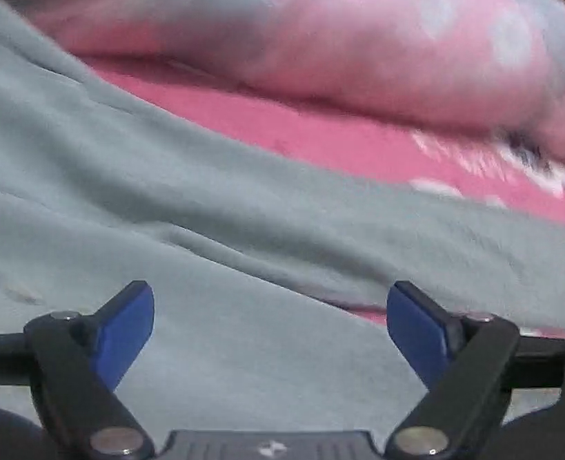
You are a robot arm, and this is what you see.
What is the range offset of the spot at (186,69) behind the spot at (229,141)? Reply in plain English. The spot at (186,69) is farther by 4.9 inches.
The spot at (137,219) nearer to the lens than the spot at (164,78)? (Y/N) Y
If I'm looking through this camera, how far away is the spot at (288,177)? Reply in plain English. 18.6 inches, roughly.
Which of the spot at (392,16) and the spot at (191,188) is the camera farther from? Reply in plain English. The spot at (392,16), I'd say.
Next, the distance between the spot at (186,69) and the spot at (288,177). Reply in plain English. That's roughly 8.7 inches.
